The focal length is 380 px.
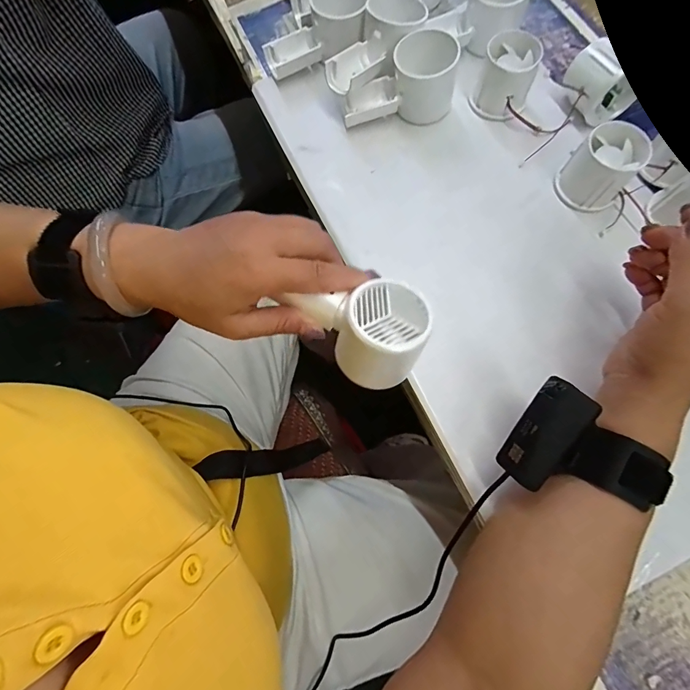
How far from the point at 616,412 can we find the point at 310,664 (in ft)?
1.141

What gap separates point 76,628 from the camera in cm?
15.5

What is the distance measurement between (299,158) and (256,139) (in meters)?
0.289

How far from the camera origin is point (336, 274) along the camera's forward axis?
243mm

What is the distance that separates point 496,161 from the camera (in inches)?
14.68

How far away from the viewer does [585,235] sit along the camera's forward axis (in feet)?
1.152

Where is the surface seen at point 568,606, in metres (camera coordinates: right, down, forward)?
(0.129, 0.151, 0.218)

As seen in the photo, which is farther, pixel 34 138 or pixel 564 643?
pixel 34 138

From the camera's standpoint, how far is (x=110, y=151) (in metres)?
0.522

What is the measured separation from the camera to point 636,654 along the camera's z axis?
257 millimetres

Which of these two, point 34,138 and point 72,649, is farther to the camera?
point 34,138

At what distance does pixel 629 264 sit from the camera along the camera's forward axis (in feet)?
0.945

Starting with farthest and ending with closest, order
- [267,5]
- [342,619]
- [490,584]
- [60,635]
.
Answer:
[267,5], [342,619], [490,584], [60,635]

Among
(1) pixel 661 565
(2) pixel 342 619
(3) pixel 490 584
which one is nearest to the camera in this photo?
(3) pixel 490 584

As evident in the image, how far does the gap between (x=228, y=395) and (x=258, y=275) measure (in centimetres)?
33.4

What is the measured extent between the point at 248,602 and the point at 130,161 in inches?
23.00

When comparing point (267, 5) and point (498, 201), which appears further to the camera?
point (267, 5)

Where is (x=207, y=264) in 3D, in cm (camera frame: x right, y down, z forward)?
(-8.1, -4.7, 22.2)

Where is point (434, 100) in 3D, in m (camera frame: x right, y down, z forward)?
(0.091, -0.250, 0.386)

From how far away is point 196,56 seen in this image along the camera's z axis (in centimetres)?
81.2

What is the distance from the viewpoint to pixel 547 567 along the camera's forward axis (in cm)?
22.7

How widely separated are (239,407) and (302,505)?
163mm

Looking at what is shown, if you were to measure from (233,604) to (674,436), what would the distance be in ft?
0.918
